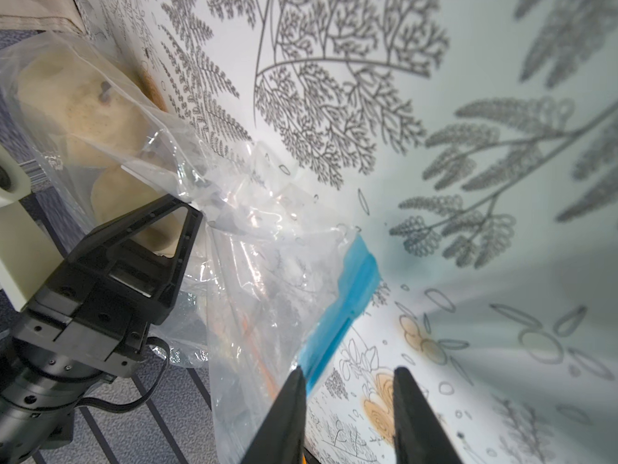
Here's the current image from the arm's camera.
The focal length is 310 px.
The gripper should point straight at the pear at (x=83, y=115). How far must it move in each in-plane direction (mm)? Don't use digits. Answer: one hundred sixty-seven millimetres to the left; forty-nine millimetres up
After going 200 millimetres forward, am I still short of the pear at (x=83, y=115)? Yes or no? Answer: no
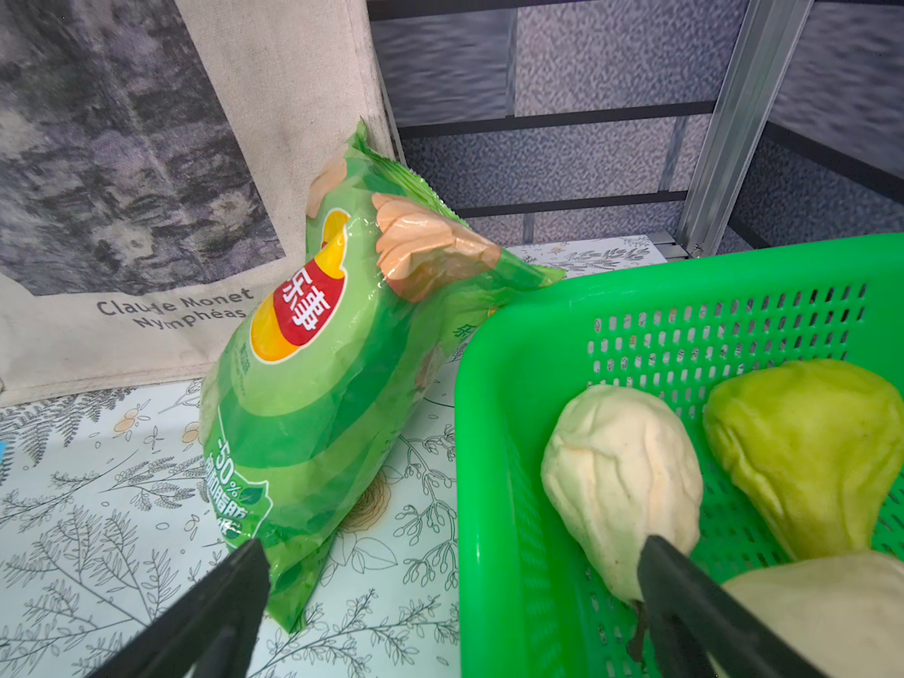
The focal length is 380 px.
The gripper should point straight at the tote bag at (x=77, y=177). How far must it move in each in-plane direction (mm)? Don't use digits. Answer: two hundred one millimetres to the left; seventy-one millimetres up
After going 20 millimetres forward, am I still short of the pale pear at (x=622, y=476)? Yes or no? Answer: yes
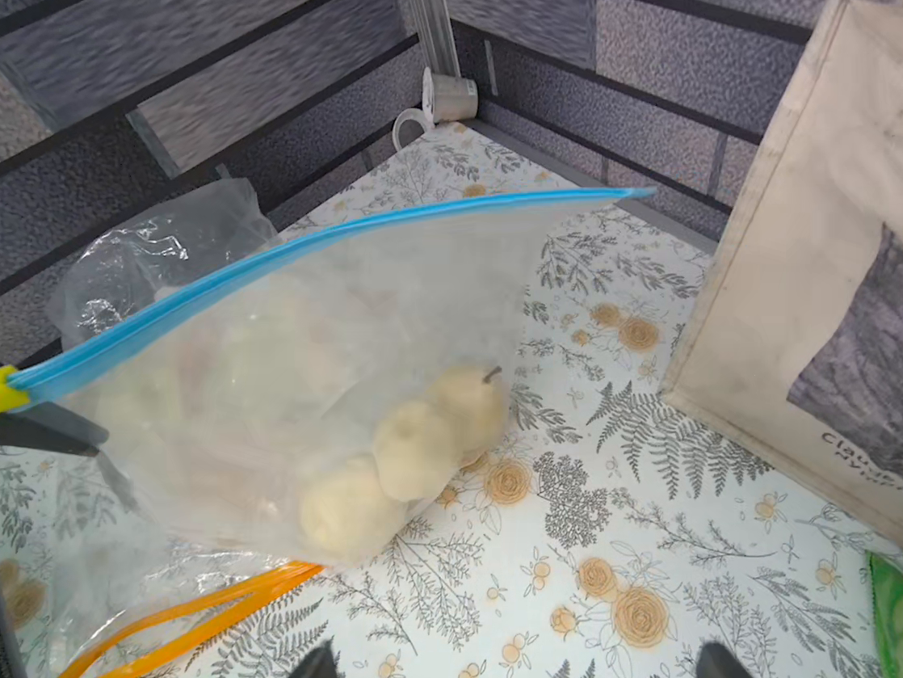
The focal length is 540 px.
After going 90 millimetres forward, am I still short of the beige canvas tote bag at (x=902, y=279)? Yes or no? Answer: yes
